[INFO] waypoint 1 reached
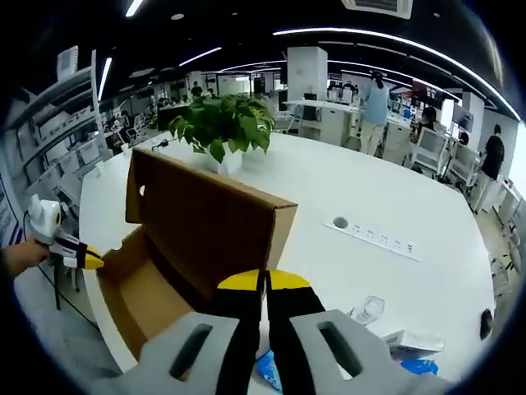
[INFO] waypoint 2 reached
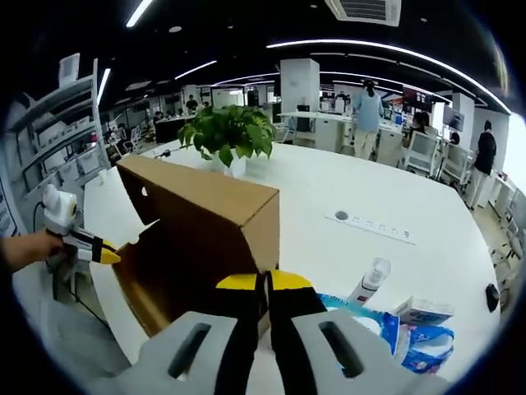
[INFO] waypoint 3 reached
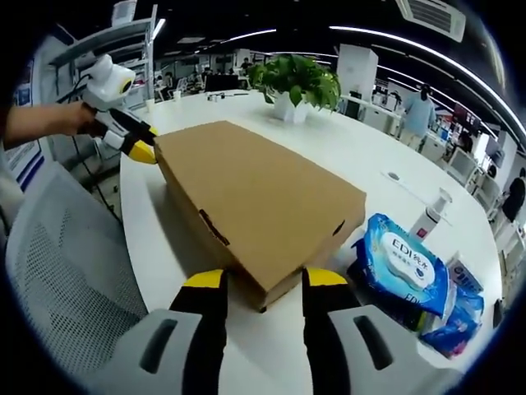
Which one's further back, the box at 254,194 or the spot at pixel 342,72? The spot at pixel 342,72.
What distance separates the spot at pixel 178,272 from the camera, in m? 0.18 m.
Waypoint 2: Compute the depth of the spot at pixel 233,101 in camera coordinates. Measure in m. 5.83 m.
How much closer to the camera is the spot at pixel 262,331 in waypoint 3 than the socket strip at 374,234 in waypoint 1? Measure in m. 0.23 m.
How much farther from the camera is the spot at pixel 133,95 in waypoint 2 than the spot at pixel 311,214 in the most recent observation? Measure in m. 3.93 m.
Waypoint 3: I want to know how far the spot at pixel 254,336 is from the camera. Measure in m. 0.13 m.
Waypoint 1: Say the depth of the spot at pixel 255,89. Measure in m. 5.45 m.
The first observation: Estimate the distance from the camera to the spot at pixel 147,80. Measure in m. 4.10 m.
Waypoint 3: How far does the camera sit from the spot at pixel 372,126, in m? 2.44 m.
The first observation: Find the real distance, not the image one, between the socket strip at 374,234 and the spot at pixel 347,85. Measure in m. 5.47 m.
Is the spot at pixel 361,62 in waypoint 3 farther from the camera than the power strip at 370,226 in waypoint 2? Yes.
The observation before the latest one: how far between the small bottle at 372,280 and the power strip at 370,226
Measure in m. 0.27 m.
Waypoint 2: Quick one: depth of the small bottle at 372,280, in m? 0.18 m.
